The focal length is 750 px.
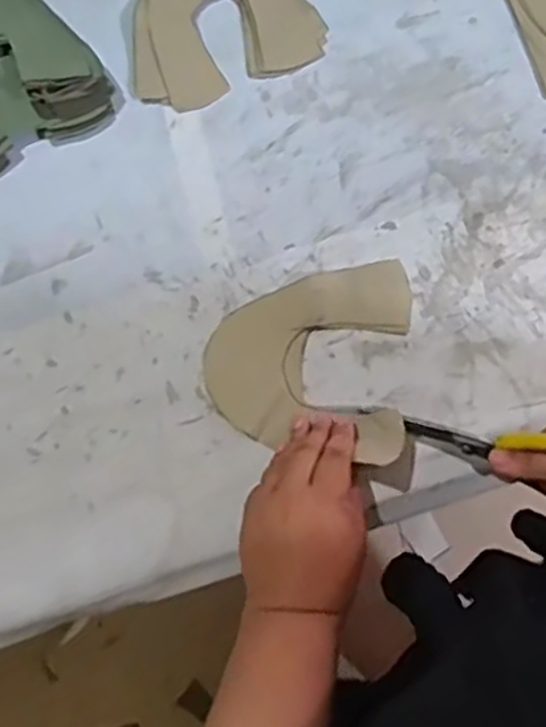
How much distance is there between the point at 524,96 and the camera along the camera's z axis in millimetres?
630

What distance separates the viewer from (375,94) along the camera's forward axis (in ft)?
2.114

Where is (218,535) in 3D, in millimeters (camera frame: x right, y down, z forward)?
(-38, 122, 594)

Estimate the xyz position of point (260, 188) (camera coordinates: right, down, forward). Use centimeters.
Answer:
(-1.1, -15.2, 63.8)

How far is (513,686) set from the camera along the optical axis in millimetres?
361

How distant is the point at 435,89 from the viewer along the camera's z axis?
642mm

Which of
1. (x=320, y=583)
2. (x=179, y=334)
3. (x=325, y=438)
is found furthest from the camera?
(x=179, y=334)

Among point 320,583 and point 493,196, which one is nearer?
point 320,583

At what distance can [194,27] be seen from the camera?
661mm

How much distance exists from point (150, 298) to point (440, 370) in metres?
0.242

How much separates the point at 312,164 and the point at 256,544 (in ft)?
1.024

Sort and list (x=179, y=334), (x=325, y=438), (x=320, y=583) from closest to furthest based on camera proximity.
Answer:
1. (x=320, y=583)
2. (x=325, y=438)
3. (x=179, y=334)

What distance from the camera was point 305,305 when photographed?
2.005 ft

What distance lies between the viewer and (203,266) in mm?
629

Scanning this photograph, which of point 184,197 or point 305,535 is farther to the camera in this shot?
point 184,197

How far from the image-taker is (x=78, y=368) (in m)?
0.626

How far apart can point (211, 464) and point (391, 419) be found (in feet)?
0.464

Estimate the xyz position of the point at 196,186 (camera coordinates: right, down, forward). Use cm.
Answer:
(-6.6, -15.4, 64.3)

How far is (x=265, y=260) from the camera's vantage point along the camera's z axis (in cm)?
62.6

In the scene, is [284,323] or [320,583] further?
[284,323]

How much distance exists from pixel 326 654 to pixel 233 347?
23.3 cm

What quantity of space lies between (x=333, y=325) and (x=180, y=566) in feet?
0.684

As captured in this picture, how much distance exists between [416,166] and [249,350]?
21.2cm
